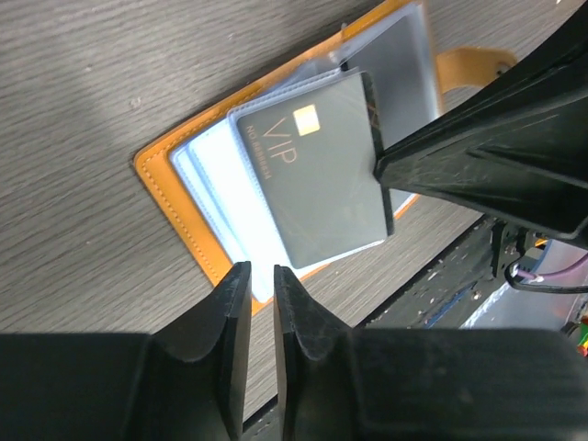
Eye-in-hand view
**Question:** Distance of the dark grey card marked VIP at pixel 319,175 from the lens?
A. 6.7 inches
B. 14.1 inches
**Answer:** A

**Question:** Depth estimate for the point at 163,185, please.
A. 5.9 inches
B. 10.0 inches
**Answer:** A

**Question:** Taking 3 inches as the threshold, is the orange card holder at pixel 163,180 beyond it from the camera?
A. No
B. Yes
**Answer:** B

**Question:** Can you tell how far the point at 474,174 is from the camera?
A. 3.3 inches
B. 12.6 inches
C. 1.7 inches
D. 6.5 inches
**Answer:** D

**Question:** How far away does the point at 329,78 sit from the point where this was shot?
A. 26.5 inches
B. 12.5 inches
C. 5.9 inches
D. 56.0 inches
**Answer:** C

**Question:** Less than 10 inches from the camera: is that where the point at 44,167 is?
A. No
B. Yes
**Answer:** B

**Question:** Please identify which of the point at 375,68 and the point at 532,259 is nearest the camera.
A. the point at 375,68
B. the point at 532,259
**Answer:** A

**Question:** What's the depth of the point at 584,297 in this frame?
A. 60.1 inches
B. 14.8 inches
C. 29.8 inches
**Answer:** C

